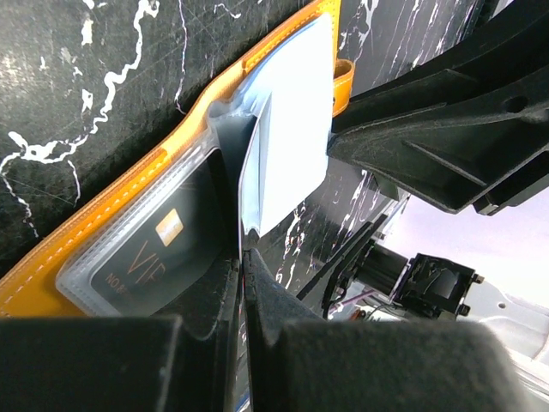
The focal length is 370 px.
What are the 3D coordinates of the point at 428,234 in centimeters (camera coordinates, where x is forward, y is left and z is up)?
(78.5, -31.5, -5.9)

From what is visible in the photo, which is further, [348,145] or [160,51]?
[348,145]

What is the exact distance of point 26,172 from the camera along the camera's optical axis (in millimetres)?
77

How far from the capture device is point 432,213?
76.5 cm

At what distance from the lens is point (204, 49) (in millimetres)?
108

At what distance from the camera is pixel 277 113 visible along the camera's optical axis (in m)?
0.144

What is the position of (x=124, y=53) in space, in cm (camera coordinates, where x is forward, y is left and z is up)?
(8.6, 3.6, 3.6)

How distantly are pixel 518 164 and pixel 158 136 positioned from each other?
0.538 ft

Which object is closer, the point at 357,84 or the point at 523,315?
the point at 357,84

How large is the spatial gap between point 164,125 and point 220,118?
0.066 feet

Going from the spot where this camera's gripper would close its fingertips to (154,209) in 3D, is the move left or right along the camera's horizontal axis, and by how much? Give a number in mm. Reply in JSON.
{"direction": "left", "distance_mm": 20}

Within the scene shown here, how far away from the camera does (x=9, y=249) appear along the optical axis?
0.081 m

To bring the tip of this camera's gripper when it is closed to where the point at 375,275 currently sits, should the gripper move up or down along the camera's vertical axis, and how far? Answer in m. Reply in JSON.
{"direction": "down", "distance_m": 0.075}

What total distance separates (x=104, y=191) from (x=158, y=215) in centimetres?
1.7

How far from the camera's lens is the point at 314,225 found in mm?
292

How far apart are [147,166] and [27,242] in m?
0.035

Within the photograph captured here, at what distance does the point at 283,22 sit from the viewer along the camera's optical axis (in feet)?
0.449

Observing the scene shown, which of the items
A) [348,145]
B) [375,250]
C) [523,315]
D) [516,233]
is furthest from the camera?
[516,233]

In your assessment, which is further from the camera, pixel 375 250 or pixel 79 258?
pixel 375 250

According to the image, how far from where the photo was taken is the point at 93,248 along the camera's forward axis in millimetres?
90

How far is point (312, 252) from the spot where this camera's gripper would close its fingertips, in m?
0.187

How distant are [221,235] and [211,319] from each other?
69mm

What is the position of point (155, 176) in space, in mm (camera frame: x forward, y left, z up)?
(103, 34, 8)

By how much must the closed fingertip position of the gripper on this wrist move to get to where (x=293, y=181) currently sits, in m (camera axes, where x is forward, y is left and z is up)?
(0.032, -0.023, 0.031)

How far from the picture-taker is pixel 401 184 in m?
0.202

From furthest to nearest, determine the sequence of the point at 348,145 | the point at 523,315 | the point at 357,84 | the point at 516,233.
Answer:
the point at 516,233 → the point at 523,315 → the point at 357,84 → the point at 348,145

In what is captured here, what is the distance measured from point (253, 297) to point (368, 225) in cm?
45.7
